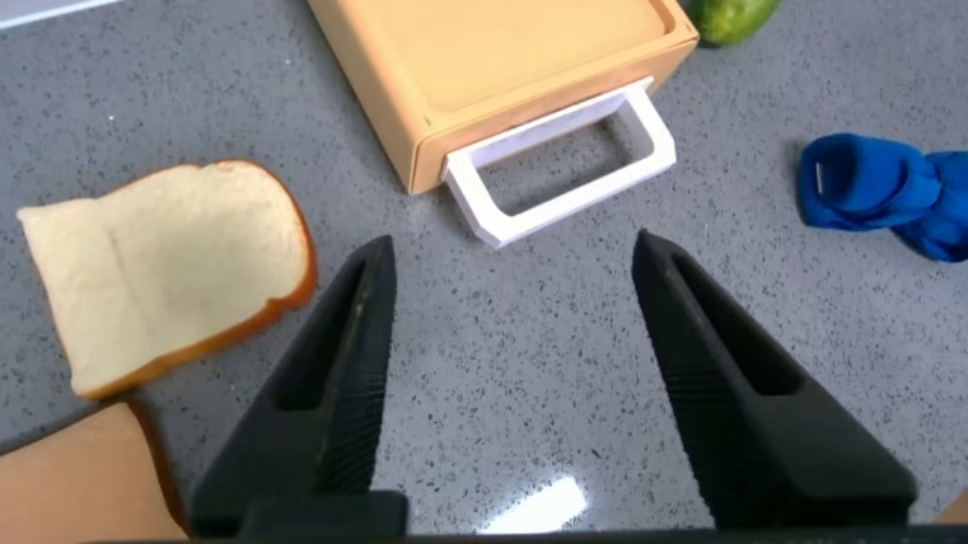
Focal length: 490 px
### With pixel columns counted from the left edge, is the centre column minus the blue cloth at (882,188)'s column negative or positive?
negative

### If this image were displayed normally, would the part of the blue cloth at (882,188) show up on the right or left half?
right

